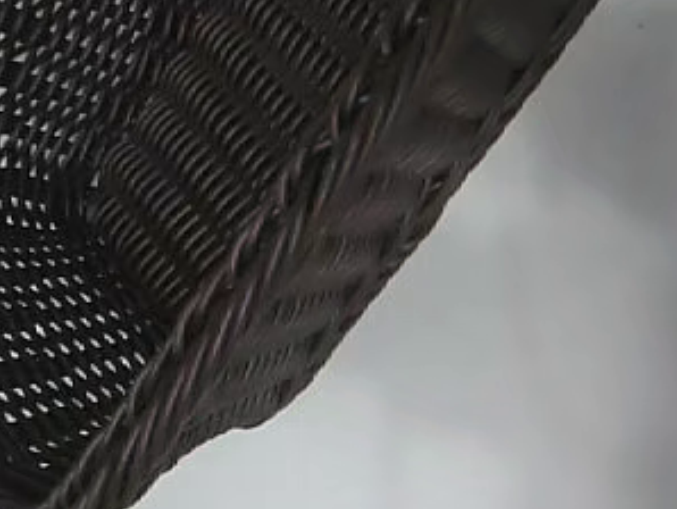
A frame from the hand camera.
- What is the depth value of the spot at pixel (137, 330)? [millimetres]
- Looks like 400 millimetres.
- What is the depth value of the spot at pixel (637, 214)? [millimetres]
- Looks like 320 millimetres.
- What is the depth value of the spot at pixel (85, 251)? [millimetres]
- Looks like 413 millimetres.
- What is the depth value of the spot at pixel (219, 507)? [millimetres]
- Looks like 393 millimetres.
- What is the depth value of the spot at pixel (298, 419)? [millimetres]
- Looks like 378 millimetres.
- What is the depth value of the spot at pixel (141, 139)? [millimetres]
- Looks like 412 millimetres.
